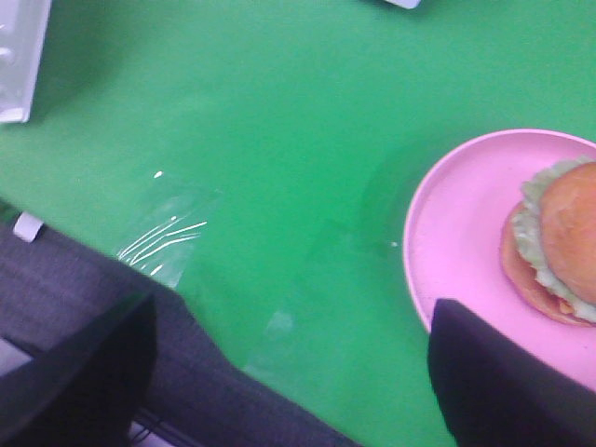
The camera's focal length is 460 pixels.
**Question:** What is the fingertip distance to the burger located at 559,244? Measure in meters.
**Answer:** 0.202

